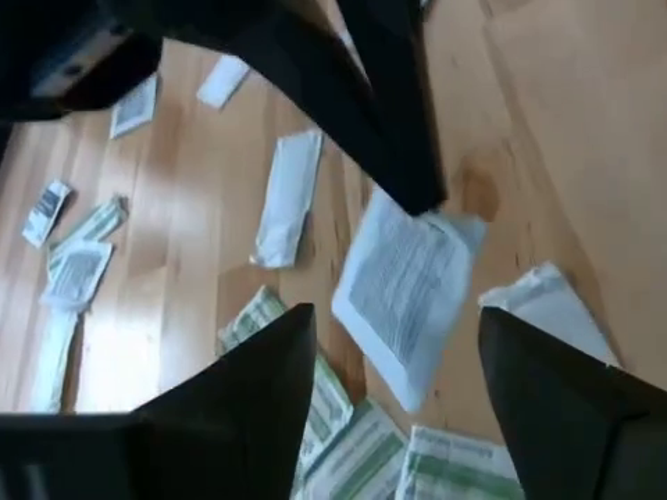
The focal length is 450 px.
The green-striped packet located at (455,467) lies roughly 8.4cm from the fingertips.
The sideways and vertical offset from the gripper's axis to the thin white packet located at (399,296) is 0.1cm left and 0.7cm up.
